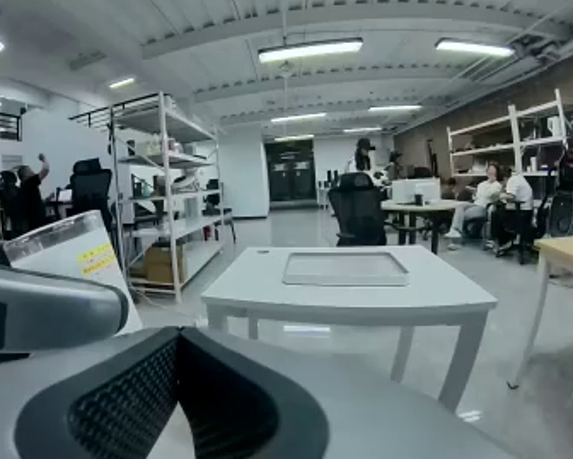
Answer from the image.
> Need depth of the tray at 343,268 from the camera.
The tray at 343,268 sits about 2.6 ft away.
> Which one's further back, point 77,207 or point 292,200?
Point 292,200 is further away.
> Find the distance between point 203,62 and the camera.
About 9.5 ft from the camera.
> Compute the norm of the vector from point 253,171 to point 374,287.
Around 16.6 ft.
> So how far away from us is point 138,50 in this picture?
Point 138,50 sits about 6.8 ft away.
> distance from point 292,200 to the tray at 343,268?
Roughly 17.9 ft in a straight line.
> Tell me how far into the scene point 353,183 sits, measured from the camera.
Approximately 7.5 ft.
